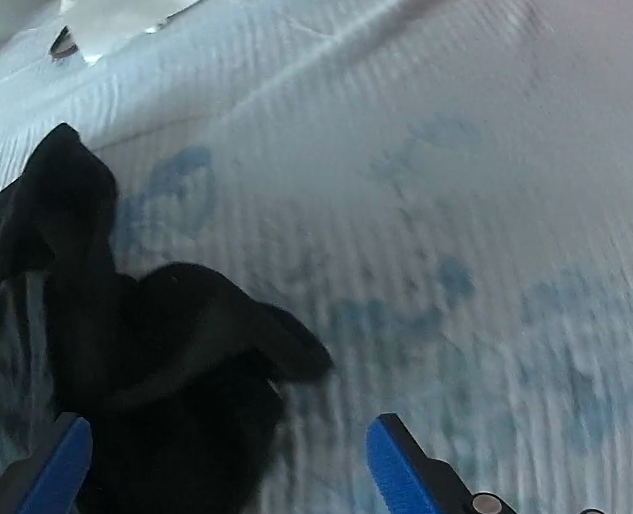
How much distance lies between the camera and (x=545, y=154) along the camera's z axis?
18.2 centimetres

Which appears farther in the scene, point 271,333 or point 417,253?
point 417,253

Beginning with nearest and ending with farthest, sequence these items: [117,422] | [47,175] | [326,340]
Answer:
[117,422] → [326,340] → [47,175]

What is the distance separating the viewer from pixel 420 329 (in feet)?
0.532

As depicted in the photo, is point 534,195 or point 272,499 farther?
point 534,195

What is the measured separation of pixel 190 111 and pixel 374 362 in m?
0.175

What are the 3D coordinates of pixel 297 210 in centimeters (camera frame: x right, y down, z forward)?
(-0.8, -2.2, 19.2)

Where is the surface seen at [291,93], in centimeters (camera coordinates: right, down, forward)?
(-1.1, -9.1, 22.2)

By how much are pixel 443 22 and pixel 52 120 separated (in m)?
0.287

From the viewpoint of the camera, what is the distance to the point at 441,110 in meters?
0.200

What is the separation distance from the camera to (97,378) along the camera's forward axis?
0.470 feet

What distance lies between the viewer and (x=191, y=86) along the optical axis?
24.1 centimetres

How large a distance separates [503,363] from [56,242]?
0.212m

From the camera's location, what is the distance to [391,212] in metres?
0.184

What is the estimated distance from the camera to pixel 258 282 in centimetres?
18.2

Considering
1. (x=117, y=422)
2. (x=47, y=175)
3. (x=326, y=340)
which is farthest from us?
(x=47, y=175)

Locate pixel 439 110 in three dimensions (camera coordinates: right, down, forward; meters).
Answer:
(0.065, -0.075, 0.201)

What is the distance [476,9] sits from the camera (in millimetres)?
228

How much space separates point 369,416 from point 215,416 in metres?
0.059

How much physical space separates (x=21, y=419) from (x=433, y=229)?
0.653ft

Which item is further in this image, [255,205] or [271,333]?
[255,205]

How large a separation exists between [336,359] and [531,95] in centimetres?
17.5

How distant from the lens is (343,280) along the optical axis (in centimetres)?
17.6
